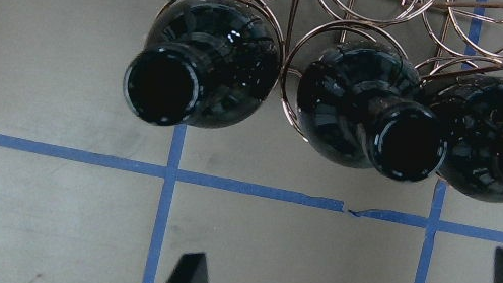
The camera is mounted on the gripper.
- Left or right of the gripper: the bottle @ column 207, row 67?
A: right
B: left
- B: left
